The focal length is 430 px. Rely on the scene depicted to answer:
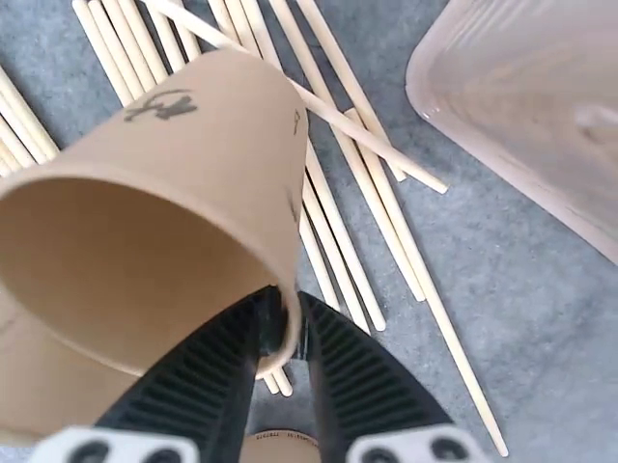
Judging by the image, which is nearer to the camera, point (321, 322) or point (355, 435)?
point (355, 435)

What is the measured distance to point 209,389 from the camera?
9.0 cm

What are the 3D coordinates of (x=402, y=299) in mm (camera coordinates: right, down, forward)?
(40, 32, 209)

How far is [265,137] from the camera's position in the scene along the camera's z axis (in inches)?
4.68

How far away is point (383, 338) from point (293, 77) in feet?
0.424

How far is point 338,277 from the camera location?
20.3 centimetres

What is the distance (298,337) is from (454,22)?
0.428 ft

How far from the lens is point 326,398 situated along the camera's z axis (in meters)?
0.089

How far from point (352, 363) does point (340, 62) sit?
0.409 ft

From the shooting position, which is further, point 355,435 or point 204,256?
point 204,256

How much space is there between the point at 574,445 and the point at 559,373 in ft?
0.156

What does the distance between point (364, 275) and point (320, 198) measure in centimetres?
4.2

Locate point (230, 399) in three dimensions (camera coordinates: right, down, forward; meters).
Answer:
(-0.018, 0.034, 0.089)

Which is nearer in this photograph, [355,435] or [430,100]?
[355,435]

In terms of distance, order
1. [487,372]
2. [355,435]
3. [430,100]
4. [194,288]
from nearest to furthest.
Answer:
[355,435] < [194,288] < [430,100] < [487,372]

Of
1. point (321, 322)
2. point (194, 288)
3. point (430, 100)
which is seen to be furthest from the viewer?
point (430, 100)

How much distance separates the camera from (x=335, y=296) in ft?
0.682

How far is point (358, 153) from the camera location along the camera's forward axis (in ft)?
0.616

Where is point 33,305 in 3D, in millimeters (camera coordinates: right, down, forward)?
(-75, 19, 115)

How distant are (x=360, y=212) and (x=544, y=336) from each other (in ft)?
0.358

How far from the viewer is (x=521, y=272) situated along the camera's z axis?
0.663ft

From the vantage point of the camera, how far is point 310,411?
0.232 metres

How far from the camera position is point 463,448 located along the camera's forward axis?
7.3cm
